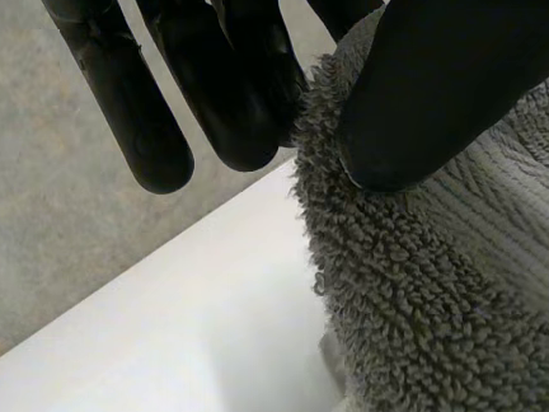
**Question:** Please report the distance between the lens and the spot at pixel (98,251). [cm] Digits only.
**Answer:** 52.6

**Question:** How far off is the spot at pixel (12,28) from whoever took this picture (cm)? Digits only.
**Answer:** 45.0

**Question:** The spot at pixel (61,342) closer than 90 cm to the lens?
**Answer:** yes

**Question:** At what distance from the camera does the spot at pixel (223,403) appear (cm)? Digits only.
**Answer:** 31.0

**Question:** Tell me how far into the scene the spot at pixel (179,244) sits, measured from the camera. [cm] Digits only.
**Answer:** 51.6

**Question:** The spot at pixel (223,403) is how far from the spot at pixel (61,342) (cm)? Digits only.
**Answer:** 23.3

